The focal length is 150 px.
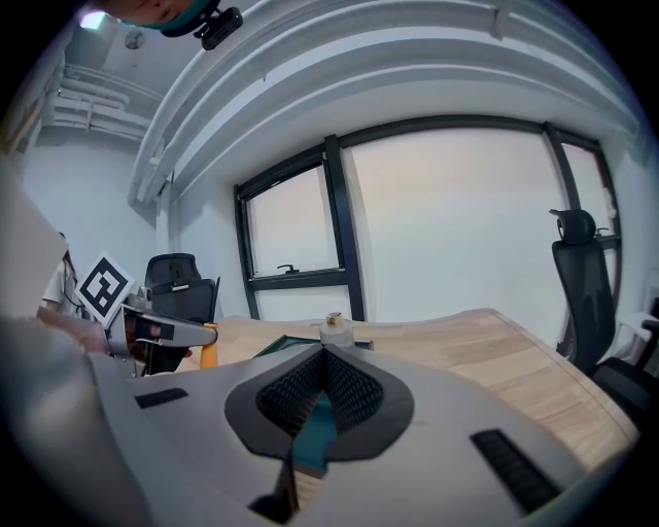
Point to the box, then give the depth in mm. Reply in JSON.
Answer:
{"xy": [279, 345], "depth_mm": 360}

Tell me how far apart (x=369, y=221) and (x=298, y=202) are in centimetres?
48.9

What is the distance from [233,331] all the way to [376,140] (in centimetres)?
131.3

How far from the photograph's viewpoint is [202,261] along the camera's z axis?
3.353ft

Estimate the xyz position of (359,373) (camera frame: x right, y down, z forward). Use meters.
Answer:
(0.017, 0.056, 0.071)

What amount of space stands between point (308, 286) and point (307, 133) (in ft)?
3.119

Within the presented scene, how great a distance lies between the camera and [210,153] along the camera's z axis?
0.880 meters

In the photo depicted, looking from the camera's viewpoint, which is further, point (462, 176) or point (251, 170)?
point (251, 170)

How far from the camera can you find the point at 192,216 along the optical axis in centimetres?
106.5

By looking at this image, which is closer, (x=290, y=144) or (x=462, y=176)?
(x=462, y=176)

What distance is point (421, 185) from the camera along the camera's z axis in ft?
2.408

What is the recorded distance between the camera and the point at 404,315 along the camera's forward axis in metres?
0.842

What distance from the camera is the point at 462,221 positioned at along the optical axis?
674 millimetres

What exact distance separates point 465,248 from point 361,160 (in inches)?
31.10

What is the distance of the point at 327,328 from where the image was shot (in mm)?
275

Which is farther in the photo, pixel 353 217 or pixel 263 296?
pixel 263 296

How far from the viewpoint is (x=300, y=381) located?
0.255ft

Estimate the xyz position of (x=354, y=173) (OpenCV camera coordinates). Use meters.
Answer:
(0.165, -0.562, 0.858)
